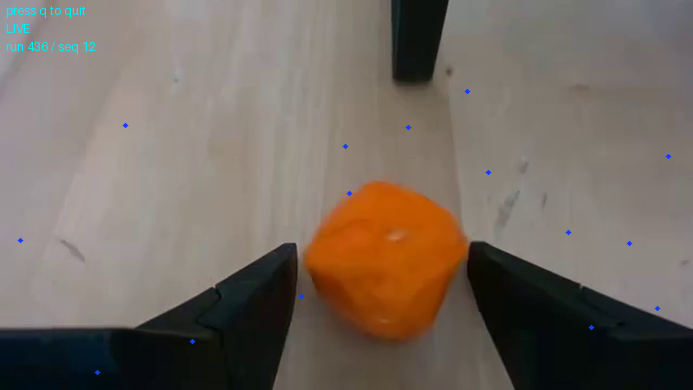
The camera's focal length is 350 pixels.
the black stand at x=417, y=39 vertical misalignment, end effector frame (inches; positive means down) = -2.5
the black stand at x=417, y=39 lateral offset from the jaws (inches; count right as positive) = +0.6
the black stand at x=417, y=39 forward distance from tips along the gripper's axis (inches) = 1.6
